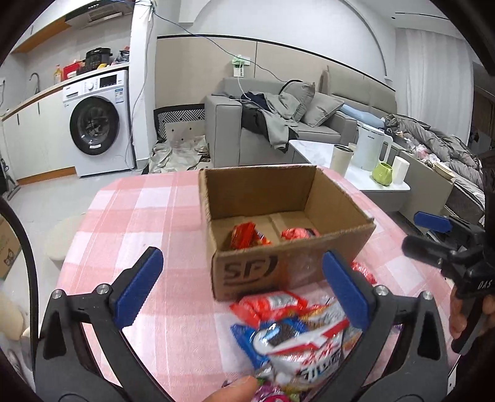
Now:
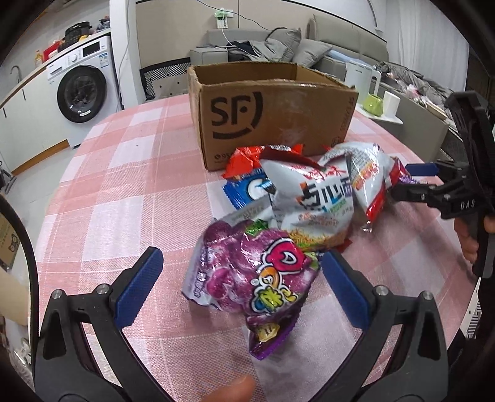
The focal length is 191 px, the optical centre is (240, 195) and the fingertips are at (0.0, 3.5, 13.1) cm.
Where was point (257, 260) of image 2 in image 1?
out of view
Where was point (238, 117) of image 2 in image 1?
[251, 273]
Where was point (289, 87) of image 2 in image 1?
[306, 246]
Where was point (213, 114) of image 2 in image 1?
[226, 272]
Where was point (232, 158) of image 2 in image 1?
[240, 306]
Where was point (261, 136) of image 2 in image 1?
[271, 280]
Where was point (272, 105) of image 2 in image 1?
[286, 260]
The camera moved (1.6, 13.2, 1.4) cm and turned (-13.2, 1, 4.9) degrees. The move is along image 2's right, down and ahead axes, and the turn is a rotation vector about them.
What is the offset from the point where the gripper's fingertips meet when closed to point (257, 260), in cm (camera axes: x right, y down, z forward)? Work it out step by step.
Same point in image 1: out of view, so can't triangulate
Estimated depth ≈ 11.0 cm
Right of the camera ≈ 1.0 cm
Down from the camera ≈ 3.9 cm
From the fingertips = (right, down, depth) − fingertips = (1.0, 3.9, 11.0) − (0.0, 3.5, 13.1) = (1.0, 0.4, -2.1) cm
Between the fingers? yes
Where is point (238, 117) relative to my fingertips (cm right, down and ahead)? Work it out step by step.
Same point in image 1: (251, 273)
Lens distortion: too large to triangulate
Estimated depth ≈ 20.3 cm
Right of the camera ≈ -0.2 cm
Down from the camera ≈ -8.8 cm
From the fingertips = (right, down, depth) − fingertips = (-0.2, -8.8, 20.3) − (0.0, 3.5, 13.1) = (-0.2, -12.3, 7.2) cm
Between the fingers? no
